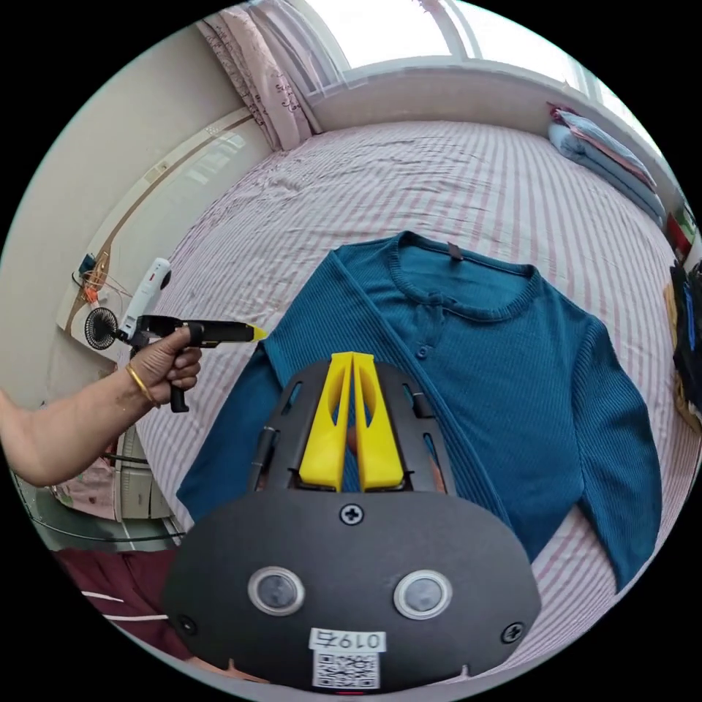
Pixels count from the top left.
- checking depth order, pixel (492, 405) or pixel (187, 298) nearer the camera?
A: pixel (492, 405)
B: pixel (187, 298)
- A
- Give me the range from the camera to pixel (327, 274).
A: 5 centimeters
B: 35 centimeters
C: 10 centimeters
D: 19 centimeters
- B
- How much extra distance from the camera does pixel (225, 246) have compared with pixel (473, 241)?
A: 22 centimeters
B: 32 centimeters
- B
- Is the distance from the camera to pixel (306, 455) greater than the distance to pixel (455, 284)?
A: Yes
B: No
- B
